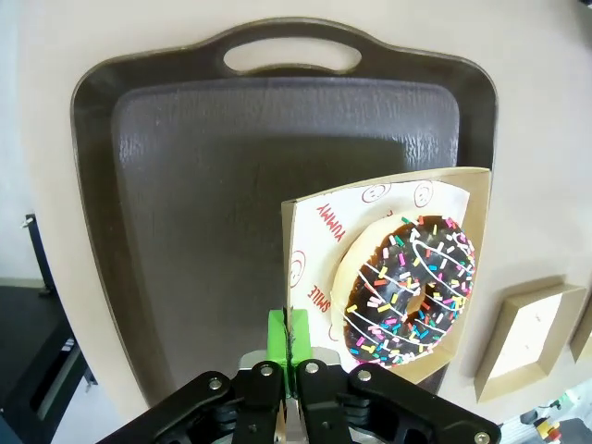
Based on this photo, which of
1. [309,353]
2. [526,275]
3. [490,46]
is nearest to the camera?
[309,353]

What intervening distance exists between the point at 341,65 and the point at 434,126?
8.1 cm

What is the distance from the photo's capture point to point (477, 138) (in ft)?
0.705

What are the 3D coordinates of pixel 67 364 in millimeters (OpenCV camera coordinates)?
(-829, 503, 941)

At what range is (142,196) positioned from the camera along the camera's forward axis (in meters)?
0.221

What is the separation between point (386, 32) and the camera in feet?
0.654

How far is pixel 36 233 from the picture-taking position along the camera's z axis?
98.5cm

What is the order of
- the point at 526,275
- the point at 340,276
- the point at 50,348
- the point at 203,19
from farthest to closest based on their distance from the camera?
the point at 50,348 > the point at 526,275 > the point at 203,19 > the point at 340,276

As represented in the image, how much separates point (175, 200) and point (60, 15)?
17.4cm

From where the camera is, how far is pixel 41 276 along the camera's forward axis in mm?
1082

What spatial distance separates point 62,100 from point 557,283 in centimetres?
51.4

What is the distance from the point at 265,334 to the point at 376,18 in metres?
0.258

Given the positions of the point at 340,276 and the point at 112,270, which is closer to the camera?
the point at 340,276

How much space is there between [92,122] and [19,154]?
115.3 cm

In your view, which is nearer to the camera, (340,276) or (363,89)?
(340,276)

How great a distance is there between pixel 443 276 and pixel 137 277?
0.714 feet

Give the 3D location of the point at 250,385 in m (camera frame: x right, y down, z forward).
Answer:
(-0.014, 0.049, 0.095)

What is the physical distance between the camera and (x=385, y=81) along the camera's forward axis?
209 millimetres

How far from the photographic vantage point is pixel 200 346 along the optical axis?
271 mm

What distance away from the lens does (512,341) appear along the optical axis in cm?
32.4

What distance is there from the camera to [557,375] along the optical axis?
0.382 metres

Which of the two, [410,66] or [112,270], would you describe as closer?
[410,66]

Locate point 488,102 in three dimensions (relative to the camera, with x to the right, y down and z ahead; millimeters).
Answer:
(136, -87, 197)
